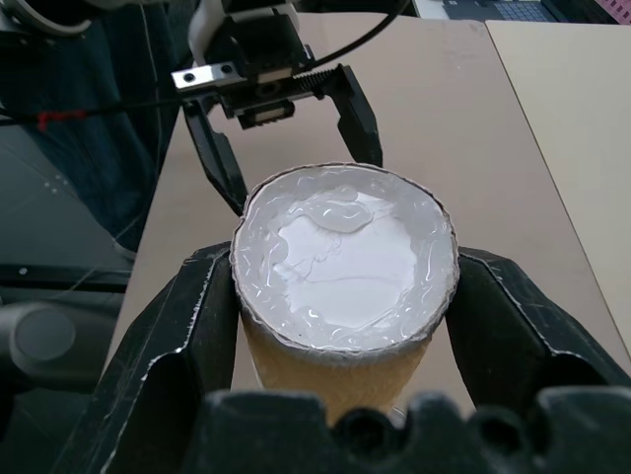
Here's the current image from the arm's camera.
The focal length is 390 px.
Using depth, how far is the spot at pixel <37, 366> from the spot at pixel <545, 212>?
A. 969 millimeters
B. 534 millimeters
B
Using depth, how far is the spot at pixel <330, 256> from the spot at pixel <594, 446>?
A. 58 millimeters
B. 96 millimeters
A
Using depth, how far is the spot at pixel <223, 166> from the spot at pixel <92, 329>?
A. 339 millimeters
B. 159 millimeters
A
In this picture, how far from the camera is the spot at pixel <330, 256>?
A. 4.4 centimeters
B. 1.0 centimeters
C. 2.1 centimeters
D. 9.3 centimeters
D
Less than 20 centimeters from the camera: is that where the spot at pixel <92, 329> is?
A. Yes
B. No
B
